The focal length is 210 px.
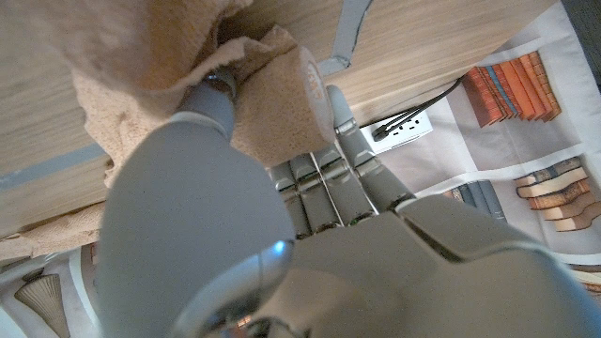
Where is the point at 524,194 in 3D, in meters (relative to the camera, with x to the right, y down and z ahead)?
(0.405, 0.034, 0.371)

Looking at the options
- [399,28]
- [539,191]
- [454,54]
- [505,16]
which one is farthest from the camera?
[539,191]

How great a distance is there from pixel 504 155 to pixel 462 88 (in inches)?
5.22

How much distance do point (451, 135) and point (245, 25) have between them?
447 mm

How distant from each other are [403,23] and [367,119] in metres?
0.199

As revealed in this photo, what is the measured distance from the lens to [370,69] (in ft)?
0.628

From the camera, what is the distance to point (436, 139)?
42.0 cm

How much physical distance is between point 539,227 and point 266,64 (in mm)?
544

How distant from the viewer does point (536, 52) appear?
1.338 feet

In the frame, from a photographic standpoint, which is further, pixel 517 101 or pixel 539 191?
pixel 517 101

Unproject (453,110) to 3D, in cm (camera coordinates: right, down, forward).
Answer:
(30.0, -11.2, 40.0)

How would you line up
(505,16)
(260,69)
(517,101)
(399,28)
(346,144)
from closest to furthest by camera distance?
(260,69) → (346,144) → (399,28) → (505,16) → (517,101)

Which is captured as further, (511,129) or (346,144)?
(511,129)

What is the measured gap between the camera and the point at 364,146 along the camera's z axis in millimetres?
125

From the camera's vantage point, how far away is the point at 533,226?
1.247 feet

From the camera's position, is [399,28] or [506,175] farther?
[506,175]

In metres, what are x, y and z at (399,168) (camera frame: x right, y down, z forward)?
(0.214, -0.010, 0.432)

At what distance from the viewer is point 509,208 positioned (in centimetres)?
39.8

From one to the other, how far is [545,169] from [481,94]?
15.7 cm

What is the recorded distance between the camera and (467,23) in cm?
17.5

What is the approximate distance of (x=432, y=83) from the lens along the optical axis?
0.937 ft

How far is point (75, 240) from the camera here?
0.296 m

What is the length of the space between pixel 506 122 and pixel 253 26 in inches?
19.07
